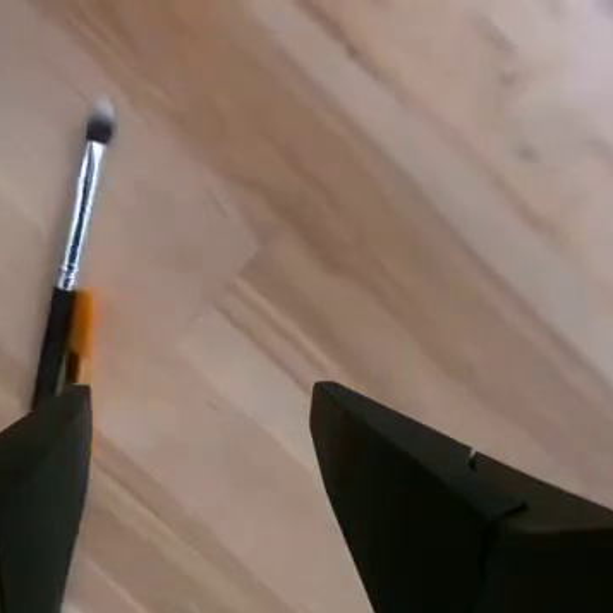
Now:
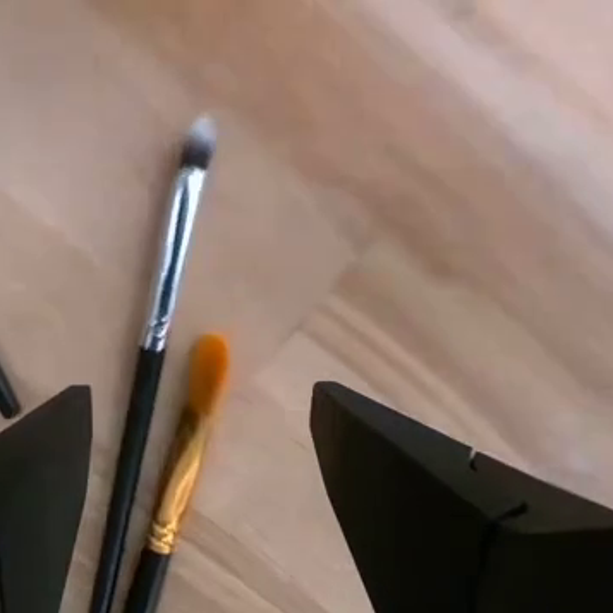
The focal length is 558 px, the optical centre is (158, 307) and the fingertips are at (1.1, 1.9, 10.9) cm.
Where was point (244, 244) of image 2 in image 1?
[166, 227]
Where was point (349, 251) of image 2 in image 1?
[254, 242]
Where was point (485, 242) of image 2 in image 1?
[366, 241]
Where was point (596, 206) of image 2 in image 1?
[456, 215]
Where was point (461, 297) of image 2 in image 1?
[345, 286]
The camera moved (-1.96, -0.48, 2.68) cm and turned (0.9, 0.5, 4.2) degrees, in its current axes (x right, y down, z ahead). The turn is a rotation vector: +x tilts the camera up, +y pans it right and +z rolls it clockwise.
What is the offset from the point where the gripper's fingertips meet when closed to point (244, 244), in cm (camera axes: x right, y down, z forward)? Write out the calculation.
Same point in image 1: (166, 227)
Lens distortion: small
Without the rotation = (166, 227) rotated by (-0.9, -0.5, -4.2) degrees = (156, 236)
Disparity in x = 156 − 244 = -88 px
Pixels from centre = 156 − 158 = -2 px
Depth = (focal length × move right − pixels from centre × move ahead) / disparity = (558 × (-1.96) − (-2) × 2.68) / (-88) = (-1093.68 − (-5.36)) / (-88) = -1088.32 / (-88) = 12.4 cm
Right of the camera = (x − centre x) × depth / focal length = (244 − 158) × 12.4 / 558 = 1.9 cm
Down from the camera = (y − centre y) × depth / focal length = (244 − 307) × 12.4 / 558 = -1.4 cm
From the fingertips = (right, down, depth) − fingertips = (1.9, -1.4, 12.4) − (1.1, 1.9, 10.9) = (0.8, -3.3, 1.5) cm
Is that point where the fingertips would close? no
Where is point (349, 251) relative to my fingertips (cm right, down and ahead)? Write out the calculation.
Same point in image 1: (254, 242)
Lens distortion: small
Without the rotation = (254, 242) rotated by (-0.9, -0.5, -4.2) degrees = (244, 244)
Disparity in x = 244 − 349 = -105 px
Pixels from centre = 244 − 158 = 86 px
Depth = (focal length × move right − pixels from centre × move ahead) / disparity = (558 × (-1.96) − 86 × 2.68) / (-105) = (-1093.68 − 230.48) / (-105) = -1324.16 / (-105) = 12.6 cm
Right of the camera = (x − centre x) × depth / focal length = (349 − 158) × 12.6 / 558 = 4.3 cm
Down from the camera = (y − centre y) × depth / focal length = (251 − 307) × 12.6 / 558 = -1.3 cm
From the fingertips = (right, down, depth) − fingertips = (4.3, -1.3, 12.6) − (1.1, 1.9, 10.9) = (3.2, -3.2, 1.7) cm
Is that point where the fingertips would close? no
